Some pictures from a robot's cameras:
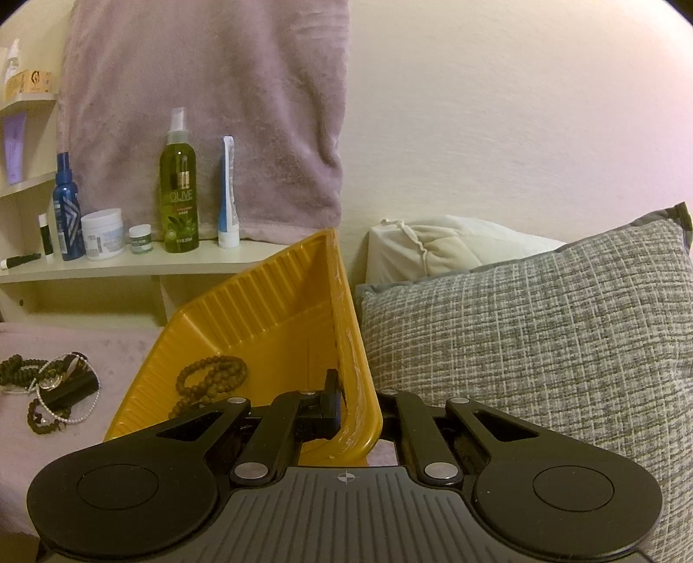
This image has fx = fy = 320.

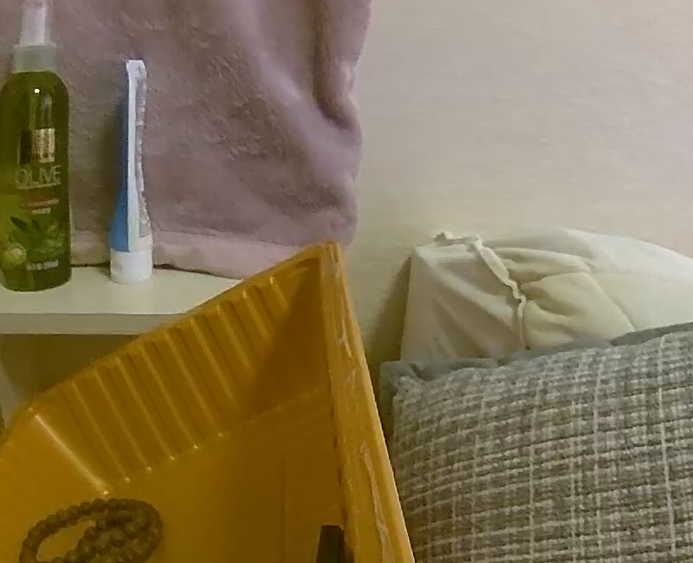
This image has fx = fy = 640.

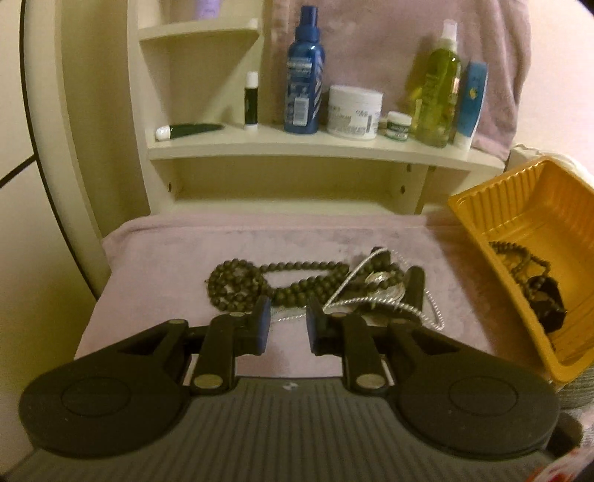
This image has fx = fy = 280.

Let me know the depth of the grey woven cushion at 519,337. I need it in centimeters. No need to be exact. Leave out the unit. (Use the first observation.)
24
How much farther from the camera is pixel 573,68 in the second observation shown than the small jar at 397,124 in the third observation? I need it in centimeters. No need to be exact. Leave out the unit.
16
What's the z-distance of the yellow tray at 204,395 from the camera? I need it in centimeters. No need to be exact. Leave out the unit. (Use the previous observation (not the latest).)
32
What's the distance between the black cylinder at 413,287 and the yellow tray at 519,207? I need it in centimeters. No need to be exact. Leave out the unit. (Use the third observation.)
26
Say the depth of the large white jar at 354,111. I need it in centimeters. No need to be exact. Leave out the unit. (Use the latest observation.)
28
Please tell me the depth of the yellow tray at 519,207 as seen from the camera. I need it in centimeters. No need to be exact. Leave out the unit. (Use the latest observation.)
30
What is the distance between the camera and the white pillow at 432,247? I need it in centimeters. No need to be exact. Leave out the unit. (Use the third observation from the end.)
39
